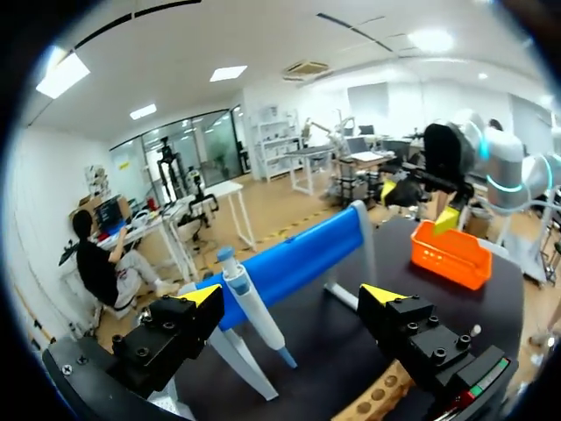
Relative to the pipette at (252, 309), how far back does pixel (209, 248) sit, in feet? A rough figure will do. About 7 feet.
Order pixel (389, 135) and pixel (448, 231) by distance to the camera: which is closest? Pixel (448, 231).
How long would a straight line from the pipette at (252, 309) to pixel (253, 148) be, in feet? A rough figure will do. About 16 feet.
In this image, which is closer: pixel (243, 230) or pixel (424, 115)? Pixel (243, 230).
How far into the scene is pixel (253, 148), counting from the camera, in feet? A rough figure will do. About 15 feet.
